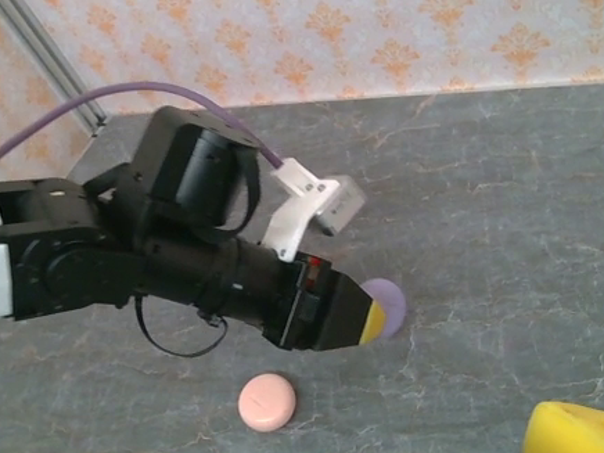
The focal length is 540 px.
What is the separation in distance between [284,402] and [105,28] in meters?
0.647

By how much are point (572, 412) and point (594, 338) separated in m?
0.384

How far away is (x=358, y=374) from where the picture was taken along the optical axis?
0.465m

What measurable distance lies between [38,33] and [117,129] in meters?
0.198

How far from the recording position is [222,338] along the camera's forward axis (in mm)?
511

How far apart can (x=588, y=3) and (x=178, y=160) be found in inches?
18.80

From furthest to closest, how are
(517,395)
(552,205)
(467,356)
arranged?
(552,205) → (467,356) → (517,395)

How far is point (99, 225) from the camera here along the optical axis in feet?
1.001

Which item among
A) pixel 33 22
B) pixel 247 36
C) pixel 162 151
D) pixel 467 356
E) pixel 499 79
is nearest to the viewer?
pixel 162 151

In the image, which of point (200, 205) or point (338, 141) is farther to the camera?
point (338, 141)

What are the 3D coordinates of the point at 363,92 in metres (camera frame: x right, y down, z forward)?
(0.082, -0.182, 0.741)

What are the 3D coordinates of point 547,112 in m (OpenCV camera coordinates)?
(0.258, -0.120, 0.592)

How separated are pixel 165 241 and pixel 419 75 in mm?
473

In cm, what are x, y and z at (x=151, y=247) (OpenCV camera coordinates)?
(-9.2, 1.3, 32.4)

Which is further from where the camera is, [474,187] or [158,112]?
[474,187]

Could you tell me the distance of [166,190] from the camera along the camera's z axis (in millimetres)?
314

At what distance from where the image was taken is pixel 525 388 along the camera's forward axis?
41.6 centimetres

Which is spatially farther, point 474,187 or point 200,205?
point 474,187

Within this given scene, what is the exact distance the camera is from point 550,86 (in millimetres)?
616

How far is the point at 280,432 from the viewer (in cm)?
45.2

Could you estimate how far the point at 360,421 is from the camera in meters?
0.438

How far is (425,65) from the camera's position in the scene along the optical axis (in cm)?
67.9

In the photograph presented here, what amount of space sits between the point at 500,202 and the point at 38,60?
2.513ft
